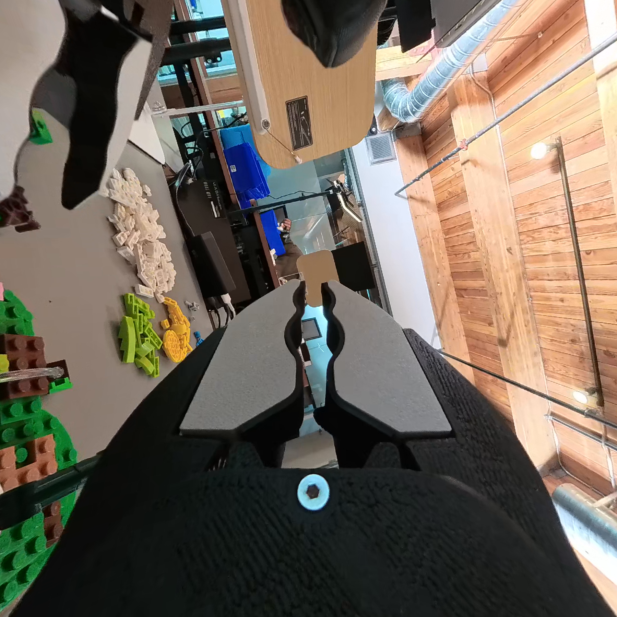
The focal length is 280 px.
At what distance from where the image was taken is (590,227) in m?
2.199

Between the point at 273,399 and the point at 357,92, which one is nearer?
the point at 273,399

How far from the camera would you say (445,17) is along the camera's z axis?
56.7 centimetres

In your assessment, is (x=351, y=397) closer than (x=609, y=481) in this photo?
Yes

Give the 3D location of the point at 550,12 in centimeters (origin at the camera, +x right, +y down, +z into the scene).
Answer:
(188.1, -230.6, 202.2)

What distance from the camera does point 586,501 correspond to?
7.371 feet

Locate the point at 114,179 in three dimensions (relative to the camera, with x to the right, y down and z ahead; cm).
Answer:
(-17.2, -11.5, 24.7)

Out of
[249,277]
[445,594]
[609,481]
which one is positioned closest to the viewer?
[445,594]

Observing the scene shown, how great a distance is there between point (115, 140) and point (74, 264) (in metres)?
0.082

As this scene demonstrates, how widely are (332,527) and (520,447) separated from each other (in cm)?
4.6

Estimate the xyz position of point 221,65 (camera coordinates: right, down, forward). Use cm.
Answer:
(-115.6, -323.4, 360.0)

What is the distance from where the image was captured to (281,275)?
6.390ft

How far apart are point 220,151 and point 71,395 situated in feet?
5.843

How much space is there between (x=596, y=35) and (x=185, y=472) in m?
2.814

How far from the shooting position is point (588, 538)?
215.9cm

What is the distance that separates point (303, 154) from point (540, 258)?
325.0cm

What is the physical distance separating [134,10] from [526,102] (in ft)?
8.941

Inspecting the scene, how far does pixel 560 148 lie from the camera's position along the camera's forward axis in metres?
2.159

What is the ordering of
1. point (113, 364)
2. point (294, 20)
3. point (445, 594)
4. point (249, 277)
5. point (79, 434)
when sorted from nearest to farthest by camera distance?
point (445, 594), point (294, 20), point (79, 434), point (113, 364), point (249, 277)

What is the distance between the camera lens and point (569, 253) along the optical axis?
241.9 cm

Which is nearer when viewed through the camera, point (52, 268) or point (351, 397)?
point (351, 397)

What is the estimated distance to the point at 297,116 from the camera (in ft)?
1.399

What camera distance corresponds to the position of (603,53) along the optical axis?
154.3cm
